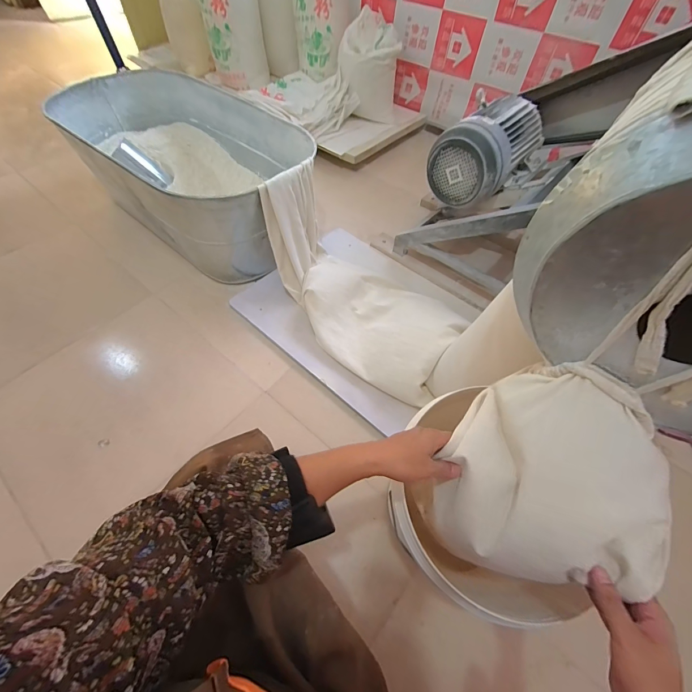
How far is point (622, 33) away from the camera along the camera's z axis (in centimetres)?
130.7

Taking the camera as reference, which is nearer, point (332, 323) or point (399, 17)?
point (332, 323)

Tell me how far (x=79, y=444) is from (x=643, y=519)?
118.1 centimetres

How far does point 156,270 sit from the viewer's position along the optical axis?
4.095 ft

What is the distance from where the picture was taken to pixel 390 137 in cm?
173.6

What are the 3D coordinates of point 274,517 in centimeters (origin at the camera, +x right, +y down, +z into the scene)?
(-6.9, 16.7, 31.4)

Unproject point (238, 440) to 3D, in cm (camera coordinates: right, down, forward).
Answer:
(-15.2, 13.4, 45.5)

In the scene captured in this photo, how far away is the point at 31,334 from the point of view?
3.891ft

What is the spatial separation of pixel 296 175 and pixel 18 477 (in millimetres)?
1134

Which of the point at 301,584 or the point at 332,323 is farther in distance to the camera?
the point at 332,323

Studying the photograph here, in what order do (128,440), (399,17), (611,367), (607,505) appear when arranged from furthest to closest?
(399,17) → (128,440) → (611,367) → (607,505)

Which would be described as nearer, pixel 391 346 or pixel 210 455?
pixel 210 455

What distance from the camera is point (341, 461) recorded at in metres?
0.36

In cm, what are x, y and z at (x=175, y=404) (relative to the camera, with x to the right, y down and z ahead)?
(-50.2, 17.2, 94.7)

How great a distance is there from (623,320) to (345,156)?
5.409ft

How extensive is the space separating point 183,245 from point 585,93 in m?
1.47

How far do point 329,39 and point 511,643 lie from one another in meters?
2.64

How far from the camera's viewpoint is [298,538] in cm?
36.8

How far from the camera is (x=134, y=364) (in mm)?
1022

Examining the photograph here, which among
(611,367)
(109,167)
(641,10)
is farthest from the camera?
(641,10)

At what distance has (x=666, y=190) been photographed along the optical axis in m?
0.25

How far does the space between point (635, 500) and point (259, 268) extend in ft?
3.82

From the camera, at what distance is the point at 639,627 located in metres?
0.31
